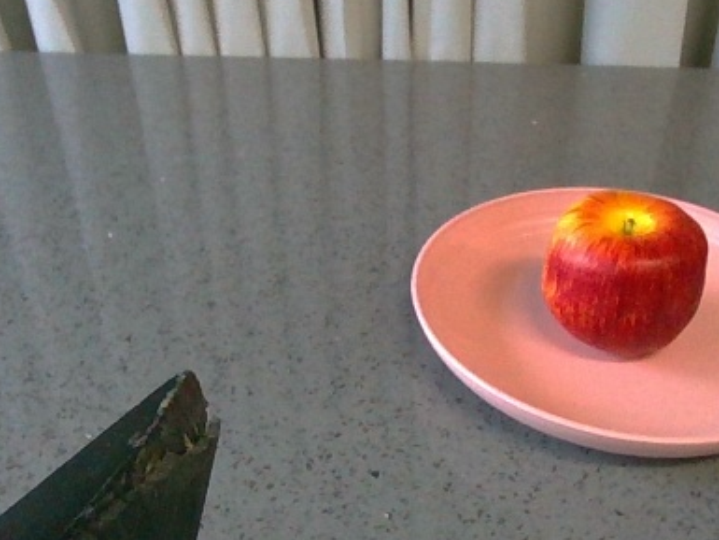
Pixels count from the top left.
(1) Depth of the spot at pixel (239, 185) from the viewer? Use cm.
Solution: 50.0 centimetres
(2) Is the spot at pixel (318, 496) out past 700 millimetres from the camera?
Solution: no
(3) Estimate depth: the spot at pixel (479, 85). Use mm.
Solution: 660 millimetres
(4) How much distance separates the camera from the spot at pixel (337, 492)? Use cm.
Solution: 27.9 centimetres
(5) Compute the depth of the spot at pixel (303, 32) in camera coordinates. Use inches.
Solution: 28.1 inches
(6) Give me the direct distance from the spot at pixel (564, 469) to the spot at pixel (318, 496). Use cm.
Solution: 9.2 centimetres
